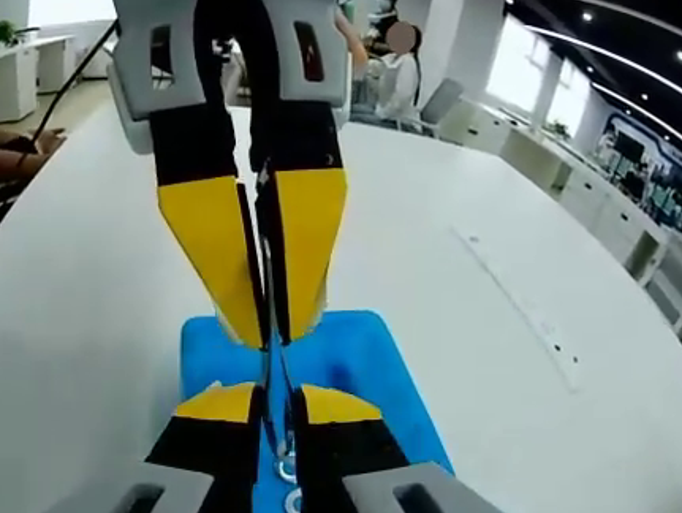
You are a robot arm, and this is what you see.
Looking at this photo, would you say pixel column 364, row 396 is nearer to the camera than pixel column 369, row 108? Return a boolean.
true

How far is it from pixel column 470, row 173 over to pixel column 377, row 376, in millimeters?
about 671 mm

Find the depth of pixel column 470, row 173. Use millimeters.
about 744 mm

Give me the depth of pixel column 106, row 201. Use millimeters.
about 294 mm

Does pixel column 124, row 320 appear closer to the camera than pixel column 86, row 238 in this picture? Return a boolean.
true

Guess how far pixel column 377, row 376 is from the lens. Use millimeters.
about 202 mm

